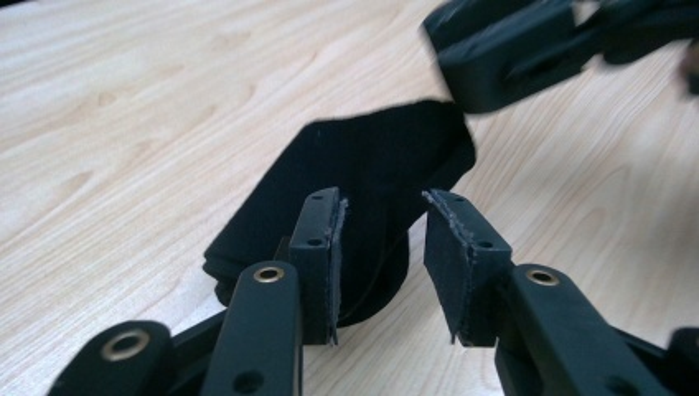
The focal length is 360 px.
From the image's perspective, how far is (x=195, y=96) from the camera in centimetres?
24.8

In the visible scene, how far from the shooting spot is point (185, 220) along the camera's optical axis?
18.5 cm

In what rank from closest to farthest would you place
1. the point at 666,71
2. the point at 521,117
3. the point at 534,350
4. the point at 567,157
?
the point at 534,350 < the point at 567,157 < the point at 521,117 < the point at 666,71

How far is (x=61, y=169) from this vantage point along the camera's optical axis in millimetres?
202

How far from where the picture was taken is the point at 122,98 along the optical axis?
0.798 ft

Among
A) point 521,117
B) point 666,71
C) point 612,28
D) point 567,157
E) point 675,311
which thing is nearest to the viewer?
point 612,28

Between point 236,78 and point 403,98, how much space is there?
12.3 centimetres

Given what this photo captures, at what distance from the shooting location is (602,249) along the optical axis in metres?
0.185

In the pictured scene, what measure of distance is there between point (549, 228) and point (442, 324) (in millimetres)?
85

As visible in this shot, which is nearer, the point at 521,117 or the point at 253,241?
the point at 253,241

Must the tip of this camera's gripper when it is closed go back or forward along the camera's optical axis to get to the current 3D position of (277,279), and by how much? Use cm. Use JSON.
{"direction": "back", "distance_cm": 4.4}

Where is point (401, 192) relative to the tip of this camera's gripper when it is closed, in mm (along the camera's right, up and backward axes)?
(10, 10, -21)

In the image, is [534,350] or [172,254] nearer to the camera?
[534,350]

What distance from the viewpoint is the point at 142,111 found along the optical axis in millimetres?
236

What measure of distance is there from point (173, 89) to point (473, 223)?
0.242 metres

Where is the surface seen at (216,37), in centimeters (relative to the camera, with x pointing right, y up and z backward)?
(-11.1, 13.5, -29.8)

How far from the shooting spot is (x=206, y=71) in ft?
0.875

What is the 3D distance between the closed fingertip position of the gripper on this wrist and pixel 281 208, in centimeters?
3.8

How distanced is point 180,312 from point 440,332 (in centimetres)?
11.4

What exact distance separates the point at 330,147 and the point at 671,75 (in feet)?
1.038

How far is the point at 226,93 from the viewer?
0.827 ft

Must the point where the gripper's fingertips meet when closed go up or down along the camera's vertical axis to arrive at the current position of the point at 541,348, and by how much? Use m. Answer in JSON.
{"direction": "down", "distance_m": 0.016}

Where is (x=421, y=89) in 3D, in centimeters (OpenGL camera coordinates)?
(5.3, 8.0, -26.4)

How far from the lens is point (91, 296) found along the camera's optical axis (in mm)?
158

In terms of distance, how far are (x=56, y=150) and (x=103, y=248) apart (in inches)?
3.31

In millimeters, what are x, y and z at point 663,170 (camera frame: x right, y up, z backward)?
(198, 18, -224)

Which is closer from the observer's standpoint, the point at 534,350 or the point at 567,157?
the point at 534,350
